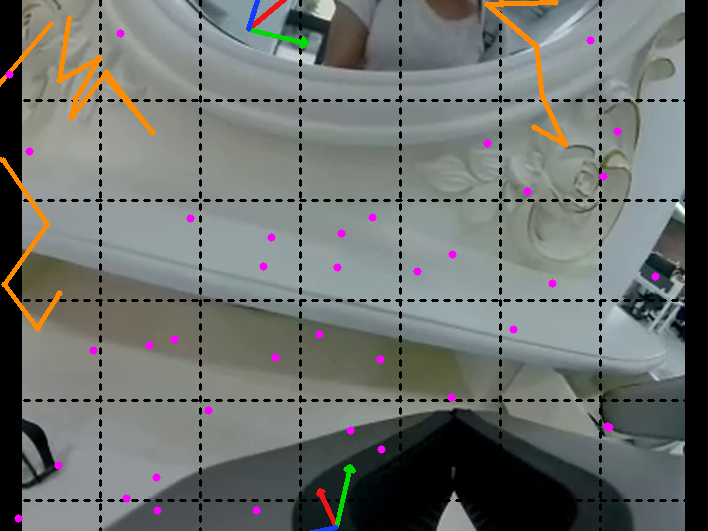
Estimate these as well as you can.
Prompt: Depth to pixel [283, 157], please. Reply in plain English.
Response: The camera is separated from pixel [283, 157] by 202 mm.

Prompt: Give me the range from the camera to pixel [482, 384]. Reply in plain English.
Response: Pixel [482, 384] is at a depth of 187 mm.

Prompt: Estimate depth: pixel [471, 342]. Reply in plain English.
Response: The distance from the camera to pixel [471, 342] is 123 mm.

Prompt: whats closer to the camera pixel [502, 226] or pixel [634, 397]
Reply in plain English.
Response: In the comparison between pixel [502, 226] and pixel [634, 397], the closer to the camera is pixel [634, 397].

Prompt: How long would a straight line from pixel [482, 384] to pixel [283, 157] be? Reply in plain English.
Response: The real-world distance between pixel [482, 384] and pixel [283, 157] is approximately 225 mm.

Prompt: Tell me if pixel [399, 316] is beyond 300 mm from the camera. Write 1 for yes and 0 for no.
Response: 0

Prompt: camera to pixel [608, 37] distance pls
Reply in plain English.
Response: The camera sees pixel [608, 37] at a depth of 120 mm.

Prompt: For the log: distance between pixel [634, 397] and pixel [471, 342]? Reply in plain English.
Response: The straight-line distance between pixel [634, 397] and pixel [471, 342] is 91 mm.

